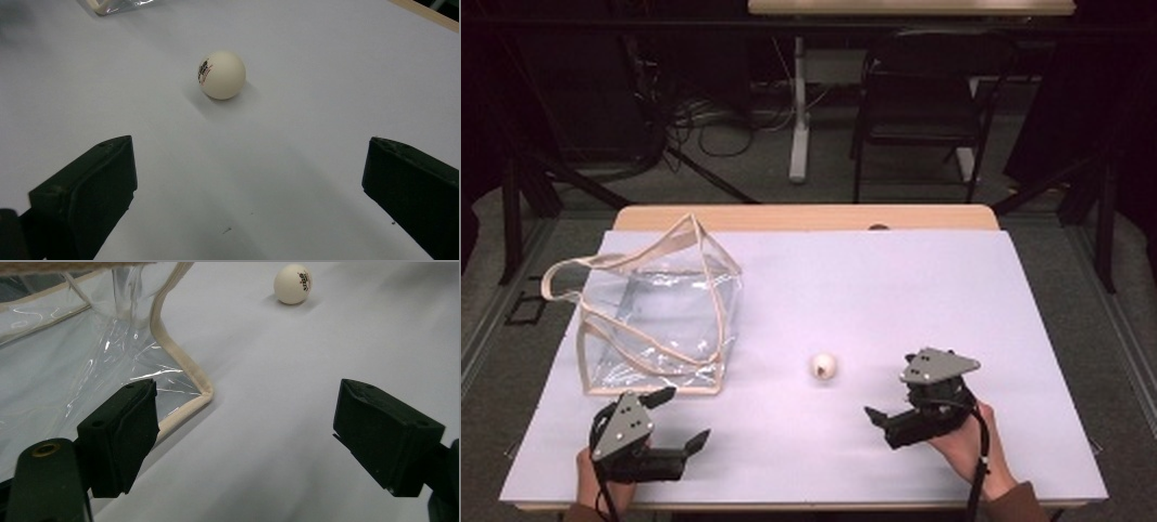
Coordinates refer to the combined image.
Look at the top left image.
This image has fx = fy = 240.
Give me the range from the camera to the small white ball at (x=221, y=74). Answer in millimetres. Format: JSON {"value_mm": 178}
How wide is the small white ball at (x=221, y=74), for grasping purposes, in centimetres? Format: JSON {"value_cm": 3.7}
